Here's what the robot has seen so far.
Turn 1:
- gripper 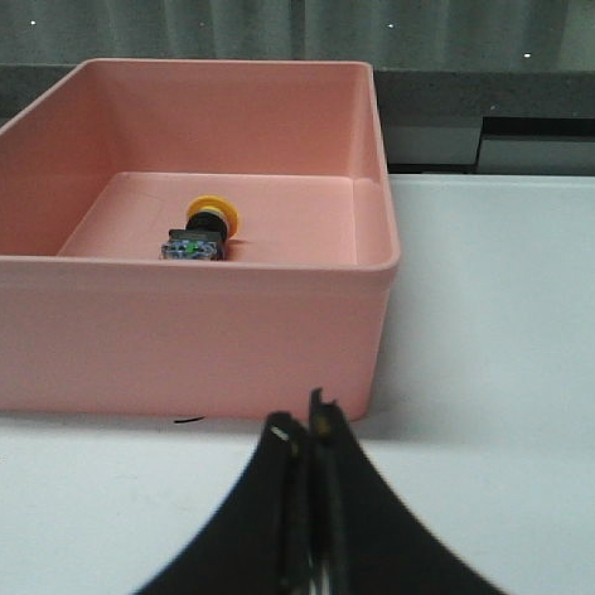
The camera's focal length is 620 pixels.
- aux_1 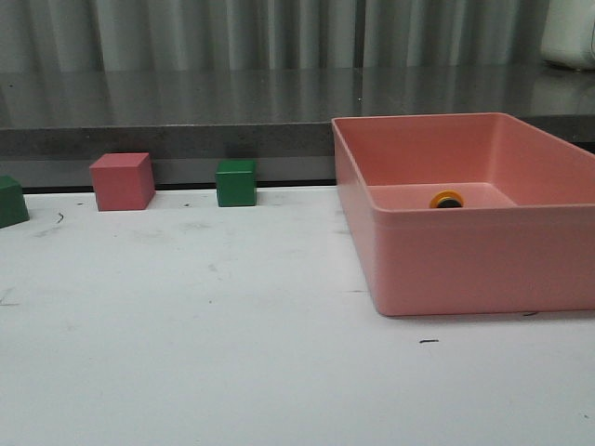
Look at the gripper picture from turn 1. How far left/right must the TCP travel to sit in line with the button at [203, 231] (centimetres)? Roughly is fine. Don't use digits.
Seven centimetres left
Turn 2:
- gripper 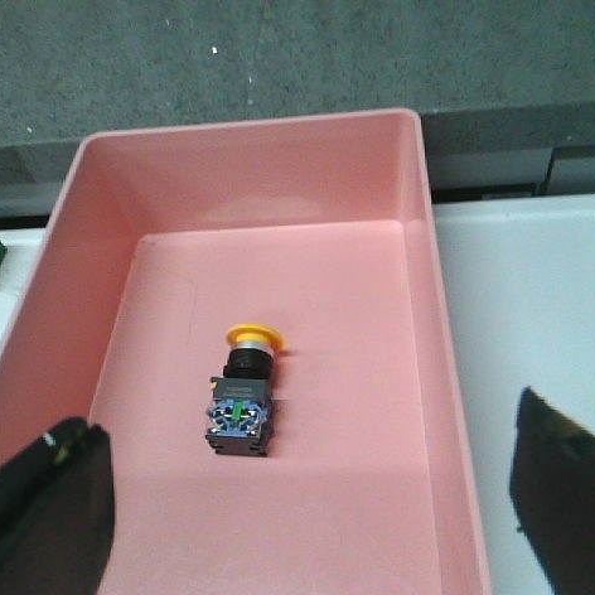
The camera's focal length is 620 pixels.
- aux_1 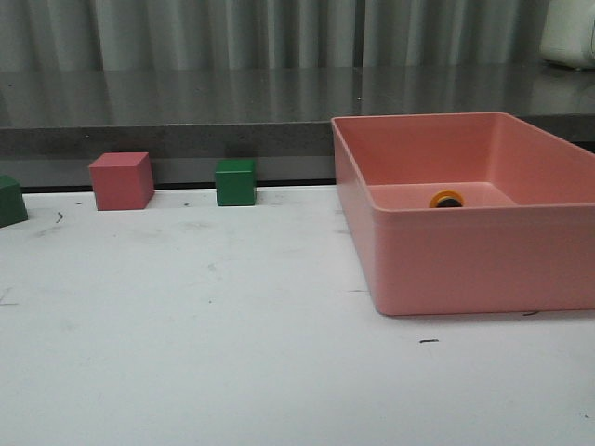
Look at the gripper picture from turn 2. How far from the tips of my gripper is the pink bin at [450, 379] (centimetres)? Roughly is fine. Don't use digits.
Nineteen centimetres
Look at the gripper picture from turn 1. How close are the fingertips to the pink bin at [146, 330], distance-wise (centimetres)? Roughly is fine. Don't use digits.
Nineteen centimetres
